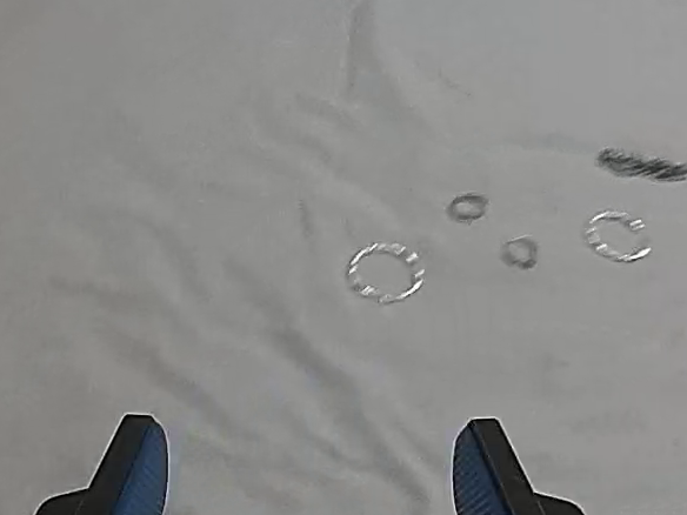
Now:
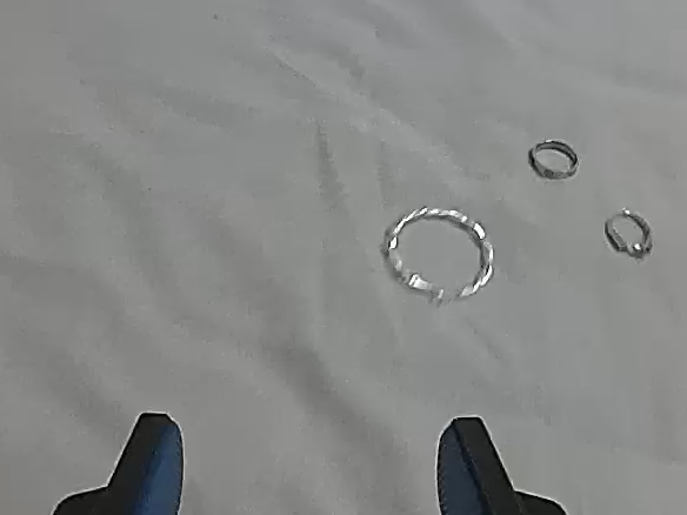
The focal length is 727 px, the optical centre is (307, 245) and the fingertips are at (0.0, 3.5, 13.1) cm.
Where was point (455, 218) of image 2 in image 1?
[396, 249]
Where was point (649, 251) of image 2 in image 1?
[536, 262]
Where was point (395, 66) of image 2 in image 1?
[352, 149]
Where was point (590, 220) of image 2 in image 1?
[491, 246]
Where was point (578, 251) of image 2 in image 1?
[481, 267]
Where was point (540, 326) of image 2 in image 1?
[452, 317]
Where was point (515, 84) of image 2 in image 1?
[440, 156]
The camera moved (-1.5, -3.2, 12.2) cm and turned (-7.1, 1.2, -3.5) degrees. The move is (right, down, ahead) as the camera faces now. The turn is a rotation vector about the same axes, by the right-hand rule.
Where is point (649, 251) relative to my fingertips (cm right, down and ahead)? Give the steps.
In image 1: (536, 262)
Lens distortion: too large to triangulate
Depth by eye ≈ 26.0 cm
Right of the camera ≈ 13.3 cm
Down from the camera ≈ 0.2 cm
From the fingertips = (right, down, depth) − fingertips = (13.3, 0.2, 26.0) − (0.0, 3.5, 13.1) = (13.3, -3.3, 12.9) cm
Between the fingers? no
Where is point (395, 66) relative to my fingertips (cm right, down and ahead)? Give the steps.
In image 1: (352, 149)
Lens distortion: small
With the camera's turn undone = (352, 149) rotated by (7.1, -1.2, 3.5) degrees = (346, 58)
Shift in x = 346 − 395 = -49 px
Pixels from centre = 346 − 307 = 39 px
Depth = (focal length × move right − pixels from centre × move ahead) / shift = (727 × (-1.5) − 39 × 12.2) / (-49) = (-1090.5 − 475.8) / (-49) = -1566.3 / (-49) = 32.0 cm
Right of the camera ≈ 4.0 cm
Down from the camera ≈ -8.1 cm
From the fingertips = (right, down, depth) − fingertips = (4.0, -8.1, 32.0) − (0.0, 3.5, 13.1) = (4.0, -11.6, 18.9) cm
Between the fingers? no
